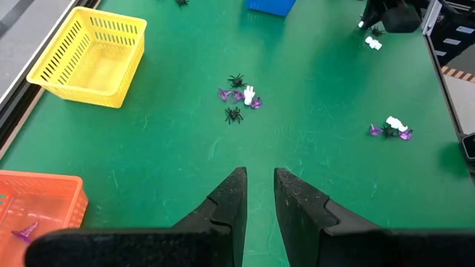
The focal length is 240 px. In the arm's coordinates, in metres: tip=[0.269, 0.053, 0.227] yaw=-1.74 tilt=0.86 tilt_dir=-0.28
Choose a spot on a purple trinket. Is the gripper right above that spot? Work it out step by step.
Purple trinket: at (22, 231)
Where the gripper would land: (224, 235)
Error right in the image ≈ -0.236 m
Error up in the image ≈ 0.000 m
Image right, in the arm's axes = (cos(yaw), sin(yaw)) = (cos(-1.74), sin(-1.74)) = (-0.168, -0.986)
Image up, in the arm's axes = (-sin(yaw), cos(yaw)) = (0.986, -0.168)
Move = error right × image right + error up × image up = -0.236 × (-0.168, -0.986) + 0.000 × (0.986, -0.168) = (0.040, 0.233) m
Target = tip + move = (0.269, 0.053) + (0.040, 0.233) = (0.309, 0.286) m
Distance to move = √(0.040² + 0.233²) = 0.236 m
Lined up (within 0.02 m)? 0.236 ≥ 0.02, so no
